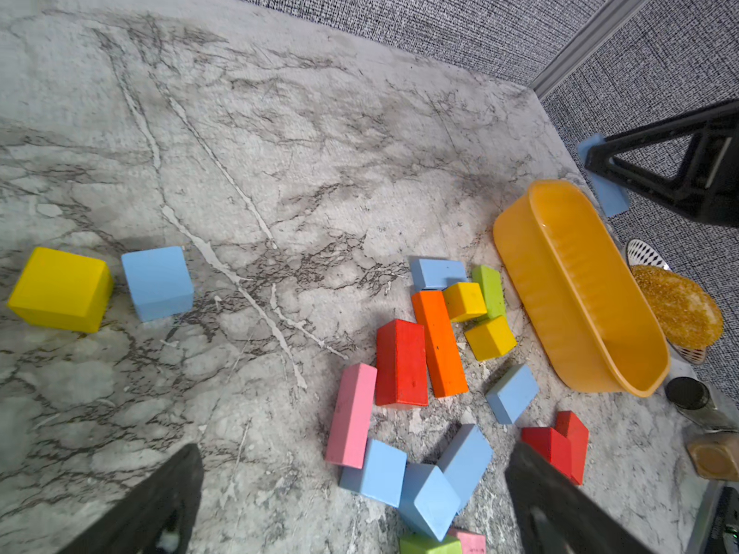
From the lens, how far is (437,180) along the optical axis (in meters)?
0.385

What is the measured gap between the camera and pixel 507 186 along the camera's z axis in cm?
47.1

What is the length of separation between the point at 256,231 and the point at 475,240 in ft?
0.848

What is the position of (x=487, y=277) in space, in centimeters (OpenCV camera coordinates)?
(12.4, 0.1, 34.1)

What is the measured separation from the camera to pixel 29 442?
0.134 m

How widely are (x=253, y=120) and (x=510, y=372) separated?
328mm

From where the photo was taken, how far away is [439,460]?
24.3 centimetres

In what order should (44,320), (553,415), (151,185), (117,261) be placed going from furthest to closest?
(553,415), (151,185), (117,261), (44,320)

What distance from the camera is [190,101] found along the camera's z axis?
24.4 centimetres

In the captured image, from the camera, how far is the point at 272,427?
191 millimetres

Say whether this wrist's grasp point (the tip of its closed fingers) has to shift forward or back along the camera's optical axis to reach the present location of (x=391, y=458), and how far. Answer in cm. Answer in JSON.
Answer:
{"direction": "forward", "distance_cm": 10.1}

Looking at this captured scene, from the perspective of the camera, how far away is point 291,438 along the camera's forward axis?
19.5 cm

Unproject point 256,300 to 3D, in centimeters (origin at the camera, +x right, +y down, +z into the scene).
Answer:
(-8.1, 1.6, 21.5)

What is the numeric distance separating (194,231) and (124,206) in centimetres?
4.2

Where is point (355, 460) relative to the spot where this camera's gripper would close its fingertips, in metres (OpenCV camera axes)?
(-0.003, 0.051, 0.090)

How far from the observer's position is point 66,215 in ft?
0.568

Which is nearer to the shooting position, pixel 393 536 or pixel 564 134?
pixel 393 536

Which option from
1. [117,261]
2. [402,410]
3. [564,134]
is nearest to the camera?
[117,261]

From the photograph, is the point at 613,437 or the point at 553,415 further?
the point at 613,437

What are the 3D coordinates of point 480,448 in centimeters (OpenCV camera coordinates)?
(8.7, 12.8, 25.2)

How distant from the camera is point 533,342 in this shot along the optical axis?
363mm

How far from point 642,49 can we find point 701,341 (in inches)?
19.98

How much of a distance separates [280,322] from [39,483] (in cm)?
13.6

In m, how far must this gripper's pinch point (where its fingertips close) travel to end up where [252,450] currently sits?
0.117

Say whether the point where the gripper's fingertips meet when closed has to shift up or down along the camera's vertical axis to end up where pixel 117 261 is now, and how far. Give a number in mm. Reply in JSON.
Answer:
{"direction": "up", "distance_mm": 61}

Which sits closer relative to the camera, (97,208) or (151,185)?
(97,208)

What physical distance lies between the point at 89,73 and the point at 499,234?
0.403 m
